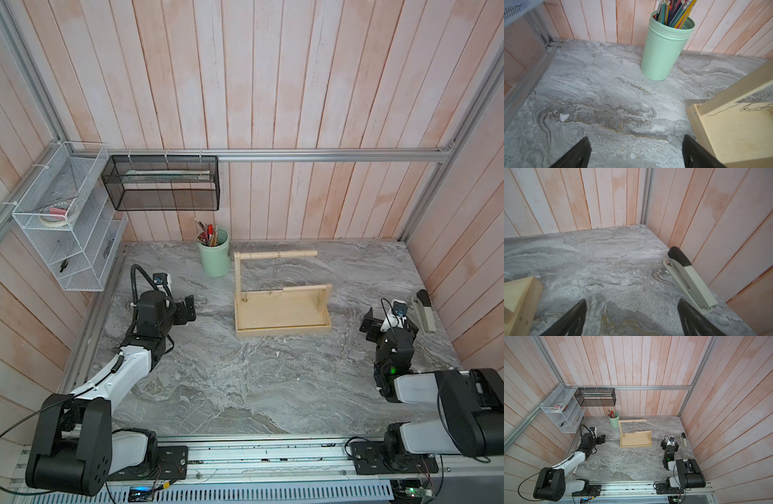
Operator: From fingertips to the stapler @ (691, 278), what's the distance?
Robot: 6.7 inches in a straight line.
